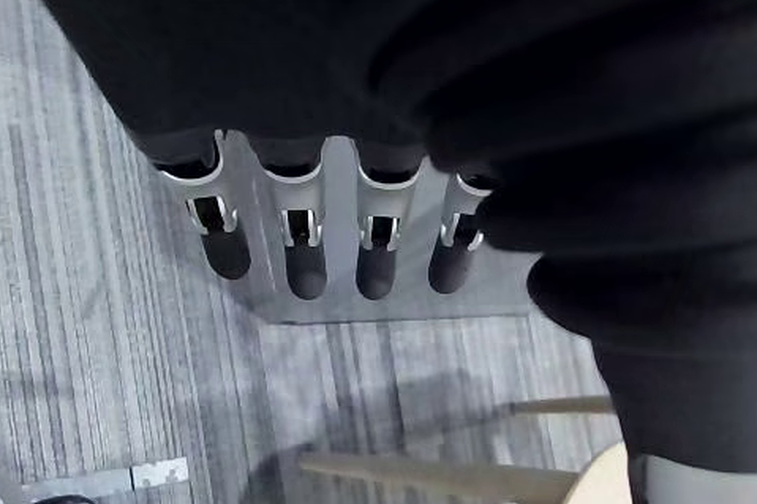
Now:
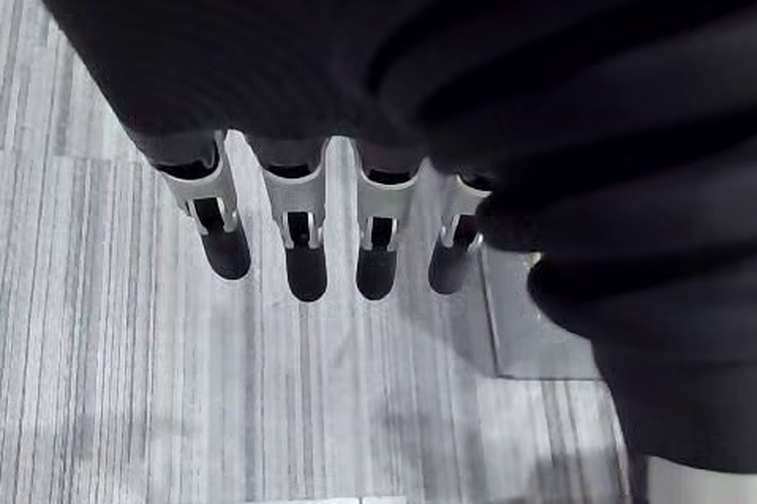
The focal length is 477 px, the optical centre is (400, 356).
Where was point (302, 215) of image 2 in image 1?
on the gripper
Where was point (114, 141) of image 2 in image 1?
out of view
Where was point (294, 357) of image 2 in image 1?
[25, 315]
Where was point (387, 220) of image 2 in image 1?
on the gripper
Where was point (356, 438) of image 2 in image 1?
[118, 403]
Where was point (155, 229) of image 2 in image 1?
out of view
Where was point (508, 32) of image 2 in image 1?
on the gripper
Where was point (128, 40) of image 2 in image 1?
on the gripper
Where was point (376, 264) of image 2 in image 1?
on the gripper
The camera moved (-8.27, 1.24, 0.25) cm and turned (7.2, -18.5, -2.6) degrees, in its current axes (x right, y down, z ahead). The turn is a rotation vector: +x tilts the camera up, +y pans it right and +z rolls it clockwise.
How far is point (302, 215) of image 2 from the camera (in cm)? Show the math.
Match in image 1: it moves with the camera, so can't triangulate
Depth: about 14.5 cm
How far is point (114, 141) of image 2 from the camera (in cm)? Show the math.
Match in image 1: out of view, so can't triangulate
Depth: about 66.0 cm
